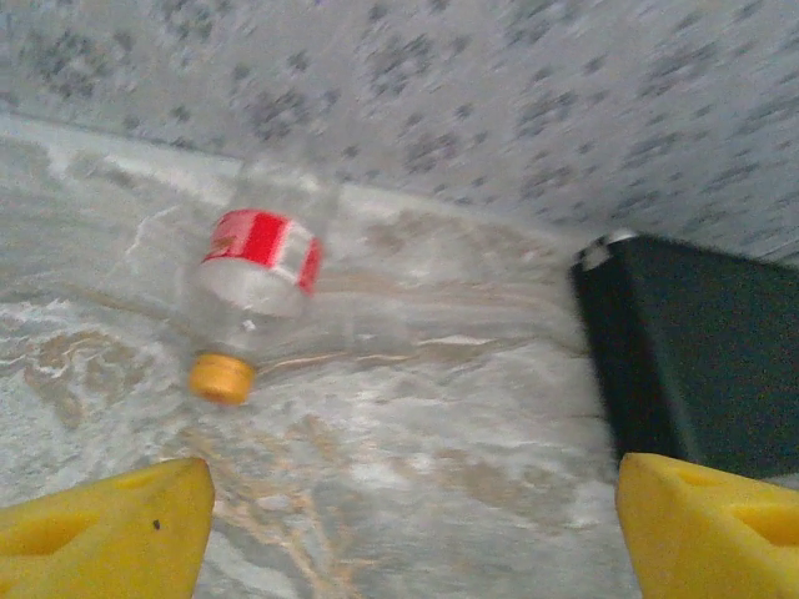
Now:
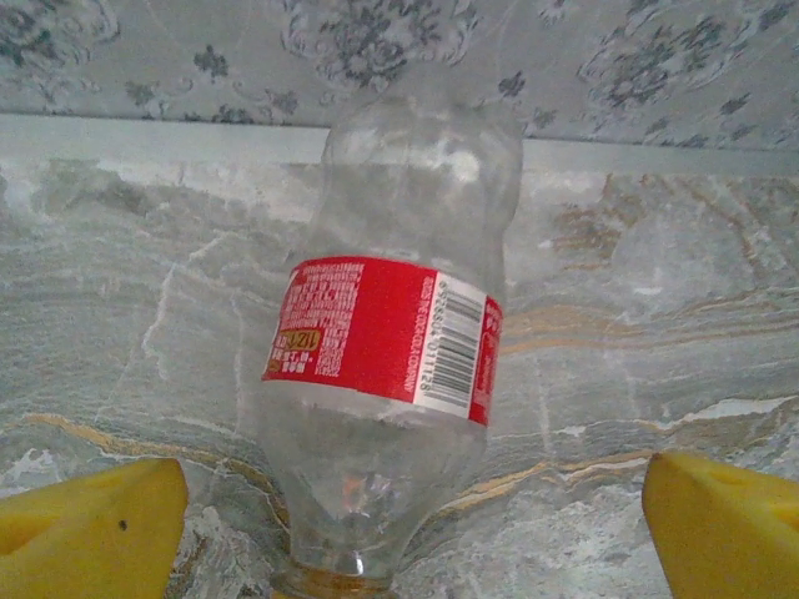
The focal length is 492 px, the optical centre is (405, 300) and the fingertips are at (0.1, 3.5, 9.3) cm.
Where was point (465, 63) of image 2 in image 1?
[325, 135]
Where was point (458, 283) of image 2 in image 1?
[300, 227]
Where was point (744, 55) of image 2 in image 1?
[474, 155]
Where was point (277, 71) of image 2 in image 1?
[217, 125]
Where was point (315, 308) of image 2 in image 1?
[232, 229]
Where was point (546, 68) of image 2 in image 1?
[370, 145]
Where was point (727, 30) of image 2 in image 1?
[460, 141]
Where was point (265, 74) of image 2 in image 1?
[209, 125]
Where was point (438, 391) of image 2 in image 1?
[286, 267]
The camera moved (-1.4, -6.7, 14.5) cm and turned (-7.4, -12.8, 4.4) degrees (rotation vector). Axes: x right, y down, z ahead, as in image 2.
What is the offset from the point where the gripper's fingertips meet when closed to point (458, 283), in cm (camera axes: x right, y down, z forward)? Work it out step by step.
Match in image 1: (300, 227)
Lens distortion: small
Corrected for the turn = (300, 227) rotated by (7.4, 12.8, -4.4) degrees = (402, 167)
Shift in y = 167 − 283 = -116 px
Pixels from centre = 167 − 300 = -133 px
Depth = (focal length × move down − pixels from centre × move ahead) ÷ shift = (492 × (-6.7) − (-133) × 14.5) ÷ (-116) = (-3296.4 − (-1928.5)) ÷ (-116) = -1367.9 ÷ (-116) = 11.8 cm
Right of the camera = (x − centre x) × depth ÷ focal length = (458 − 405) × 11.8 ÷ 492 = 1.3 cm
Down from the camera = (y − centre y) × depth ÷ focal length = (283 − 300) × 11.8 ÷ 492 = -0.4 cm
Offset = (right, down, depth) − fingertips = (1.3, -0.4, 11.8) − (0.1, 3.5, 9.3) = (1.2, -3.9, 2.5) cm
Between the fingers? no
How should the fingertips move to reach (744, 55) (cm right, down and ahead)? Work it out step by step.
Match in image 1: (474, 155)
Lens distortion: small
Corrected for the turn = (474, 155) rotated by (7.4, 12.8, -4.4) degrees = (583, 62)
Shift in x = 583 − 744 = -161 px
Pixels from centre = 583 − 405 = 178 px
Depth = (focal length × move right − pixels from centre × move ahead) ÷ shift = (492 × (-1.4) − 178 × 14.5) ÷ (-161) = (-688.8 − 2581) ÷ (-161) = -3269.8 ÷ (-161) = 20.3 cm
Right of the camera ≈ 14.2 cm
Down from the camera ≈ -10.3 cm
Offset = (right, down, depth) − fingertips = (14.2, -10.3, 20.3) − (0.1, 3.5, 9.3) = (14.1, -13.8, 11.0) cm
Between the fingers? no
